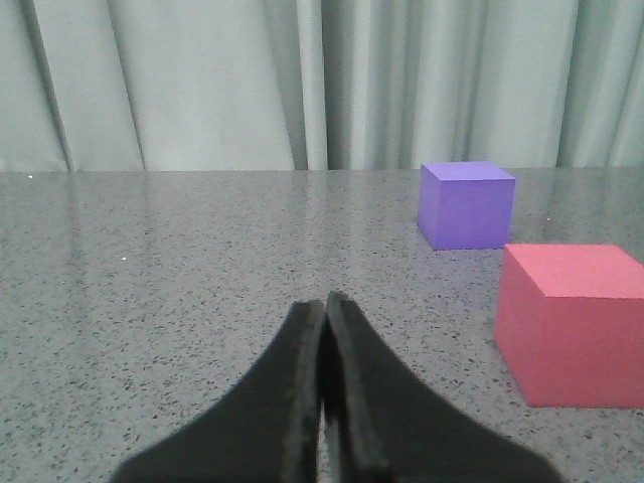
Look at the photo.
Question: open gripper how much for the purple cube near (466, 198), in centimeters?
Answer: 8.0 cm

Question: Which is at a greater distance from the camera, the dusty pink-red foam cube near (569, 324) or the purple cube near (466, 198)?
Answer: the purple cube

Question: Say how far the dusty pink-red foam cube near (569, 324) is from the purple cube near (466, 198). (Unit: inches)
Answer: 7.3 in

